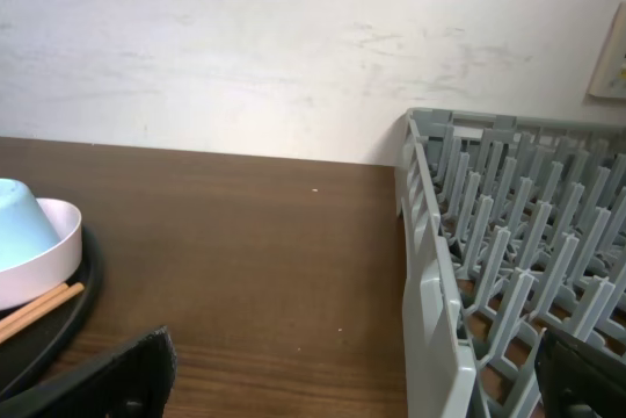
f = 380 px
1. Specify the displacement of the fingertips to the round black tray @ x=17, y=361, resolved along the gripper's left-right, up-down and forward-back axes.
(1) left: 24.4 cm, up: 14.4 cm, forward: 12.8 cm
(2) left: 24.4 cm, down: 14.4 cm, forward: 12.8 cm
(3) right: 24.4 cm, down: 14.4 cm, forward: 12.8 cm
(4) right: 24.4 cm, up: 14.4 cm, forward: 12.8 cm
2
